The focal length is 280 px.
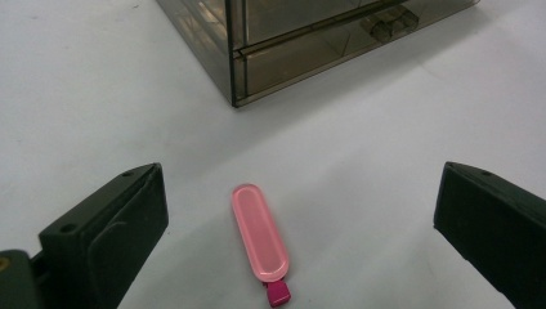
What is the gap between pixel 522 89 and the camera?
190mm

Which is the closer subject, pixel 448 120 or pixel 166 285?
pixel 166 285

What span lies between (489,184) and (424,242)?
0.224 ft

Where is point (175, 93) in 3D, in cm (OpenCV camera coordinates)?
(-5.6, -3.5, 16.1)

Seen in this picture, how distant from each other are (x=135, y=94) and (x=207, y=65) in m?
0.04

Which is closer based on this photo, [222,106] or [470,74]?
[222,106]

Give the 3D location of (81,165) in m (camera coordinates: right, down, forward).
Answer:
(-0.093, 0.005, 0.134)

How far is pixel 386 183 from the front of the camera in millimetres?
144

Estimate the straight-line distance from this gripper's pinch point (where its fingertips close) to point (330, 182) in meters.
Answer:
0.04

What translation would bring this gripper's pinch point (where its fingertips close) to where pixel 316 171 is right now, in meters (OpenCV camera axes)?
(0.012, 0.001, 0.030)

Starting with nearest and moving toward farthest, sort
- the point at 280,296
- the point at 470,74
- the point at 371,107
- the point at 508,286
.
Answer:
the point at 508,286 → the point at 280,296 → the point at 371,107 → the point at 470,74

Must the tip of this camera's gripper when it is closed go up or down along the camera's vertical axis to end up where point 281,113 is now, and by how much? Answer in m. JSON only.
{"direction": "up", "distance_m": 0.031}

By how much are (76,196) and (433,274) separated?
0.17 m

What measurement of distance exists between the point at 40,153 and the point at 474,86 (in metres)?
0.26

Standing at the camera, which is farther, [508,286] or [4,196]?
[4,196]

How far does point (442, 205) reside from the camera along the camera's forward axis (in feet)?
0.28

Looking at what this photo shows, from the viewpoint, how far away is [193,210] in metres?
0.13

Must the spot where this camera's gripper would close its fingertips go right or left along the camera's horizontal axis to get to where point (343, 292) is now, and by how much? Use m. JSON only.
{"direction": "right", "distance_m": 0.020}

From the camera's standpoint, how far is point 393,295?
0.12m

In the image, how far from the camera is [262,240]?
119mm

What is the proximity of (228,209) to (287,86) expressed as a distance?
0.272ft

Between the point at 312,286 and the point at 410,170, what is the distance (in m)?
0.08

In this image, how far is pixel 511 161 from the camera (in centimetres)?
15.8

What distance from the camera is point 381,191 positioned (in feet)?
0.47

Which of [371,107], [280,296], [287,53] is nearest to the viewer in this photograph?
[280,296]

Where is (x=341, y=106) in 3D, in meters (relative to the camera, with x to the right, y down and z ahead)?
(0.041, -0.029, 0.167)

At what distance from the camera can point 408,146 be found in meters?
0.16
